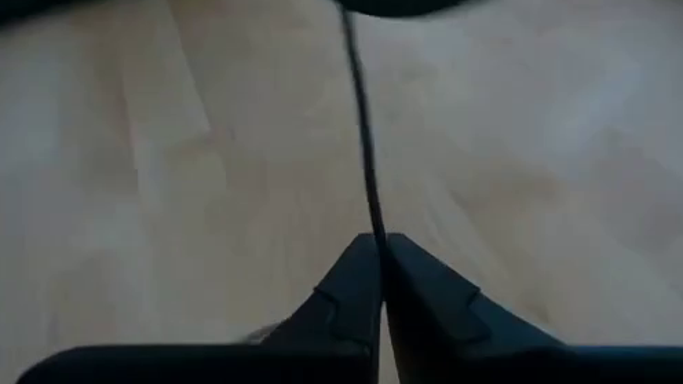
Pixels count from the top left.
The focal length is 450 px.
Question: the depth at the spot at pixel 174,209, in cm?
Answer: The camera is 20.8 centimetres from the spot at pixel 174,209.

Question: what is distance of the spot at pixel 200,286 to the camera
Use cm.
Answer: Looks like 18.1 centimetres.

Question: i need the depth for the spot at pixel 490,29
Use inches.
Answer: Maybe 10.5 inches.

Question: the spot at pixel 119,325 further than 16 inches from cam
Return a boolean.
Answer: false

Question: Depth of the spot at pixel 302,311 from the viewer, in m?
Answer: Depth: 0.068 metres.

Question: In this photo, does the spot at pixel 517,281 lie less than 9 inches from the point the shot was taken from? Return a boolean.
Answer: true

